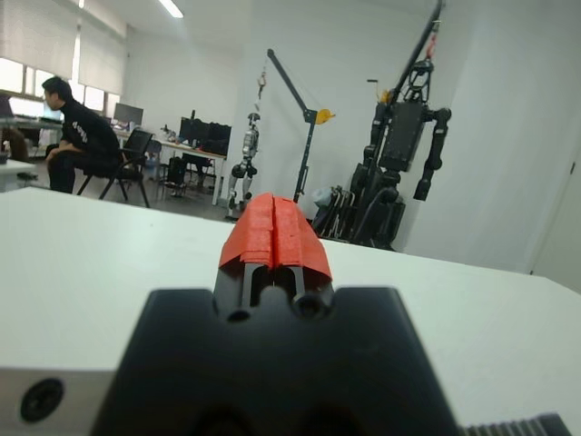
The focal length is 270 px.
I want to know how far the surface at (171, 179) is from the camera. Looks like 3.854 m.
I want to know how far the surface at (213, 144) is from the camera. Looks like 3.515 m.
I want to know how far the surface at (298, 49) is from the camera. Looks like 2.768 m.
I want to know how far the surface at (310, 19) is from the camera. Looks like 2.699 m.
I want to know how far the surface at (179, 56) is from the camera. Looks like 3.989 m.
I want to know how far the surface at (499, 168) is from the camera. Looks like 2.100 m.
